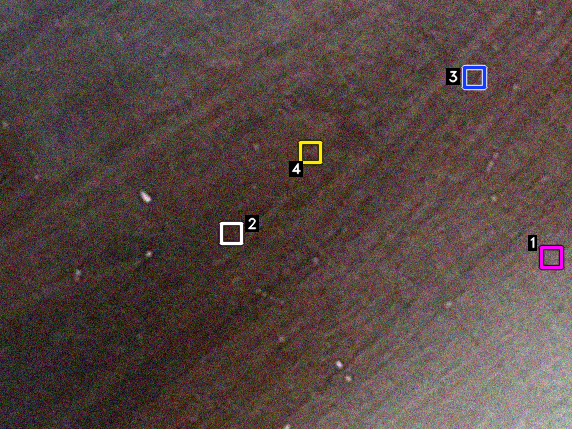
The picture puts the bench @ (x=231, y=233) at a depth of 26 centimetres.
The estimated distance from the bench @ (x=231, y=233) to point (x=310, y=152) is 4 centimetres.
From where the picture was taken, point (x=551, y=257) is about 25 centimetres away.
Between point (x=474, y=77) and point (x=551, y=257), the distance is 7 centimetres.
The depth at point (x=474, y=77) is 27 centimetres.
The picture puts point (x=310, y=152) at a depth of 27 centimetres.
